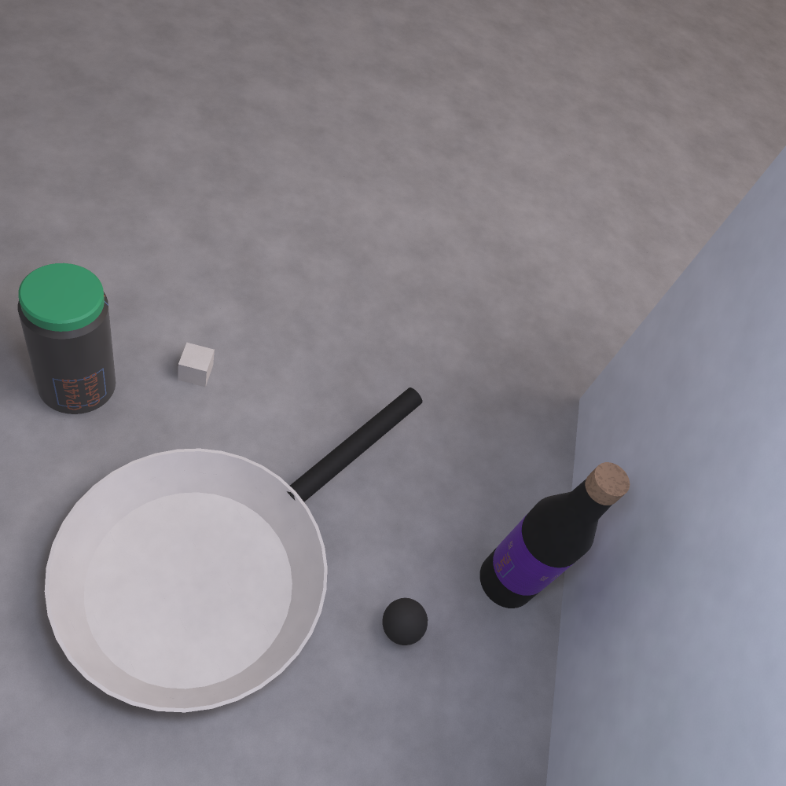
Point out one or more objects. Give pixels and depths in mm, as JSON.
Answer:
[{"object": "ball", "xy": [405, 621], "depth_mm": 694}, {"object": "pan", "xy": [195, 573], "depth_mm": 709}]

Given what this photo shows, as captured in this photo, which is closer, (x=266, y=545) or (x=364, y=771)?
(x=364, y=771)

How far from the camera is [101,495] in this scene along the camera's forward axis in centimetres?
69.6

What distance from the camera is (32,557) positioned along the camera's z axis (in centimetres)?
68.6

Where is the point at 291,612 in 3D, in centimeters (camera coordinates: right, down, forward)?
(-9.4, 20.4, 70.5)

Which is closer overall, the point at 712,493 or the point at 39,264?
the point at 712,493

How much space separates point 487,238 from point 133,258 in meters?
0.476

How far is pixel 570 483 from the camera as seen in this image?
87.3 centimetres

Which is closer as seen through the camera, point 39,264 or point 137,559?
point 137,559

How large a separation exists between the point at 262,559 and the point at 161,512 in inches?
4.23

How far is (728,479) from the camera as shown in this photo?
553 mm

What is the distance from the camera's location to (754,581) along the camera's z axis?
48.4cm

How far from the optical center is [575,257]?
1093 millimetres

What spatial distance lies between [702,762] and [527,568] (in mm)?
241

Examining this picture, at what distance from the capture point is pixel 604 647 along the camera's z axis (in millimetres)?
660

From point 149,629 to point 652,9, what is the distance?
1560 millimetres

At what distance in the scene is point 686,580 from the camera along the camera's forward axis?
56.4 cm

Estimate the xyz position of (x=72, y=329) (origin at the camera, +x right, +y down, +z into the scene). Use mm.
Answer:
(-280, -55, 663)
